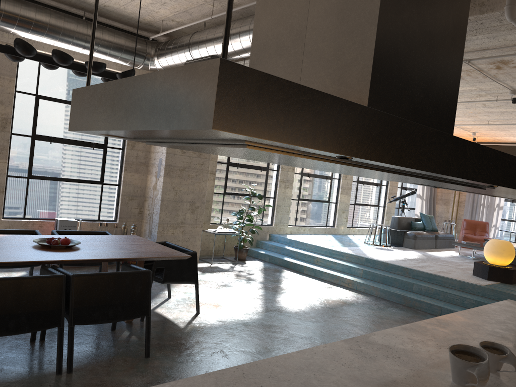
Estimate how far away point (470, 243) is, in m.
10.02
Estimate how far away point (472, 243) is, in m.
10.02
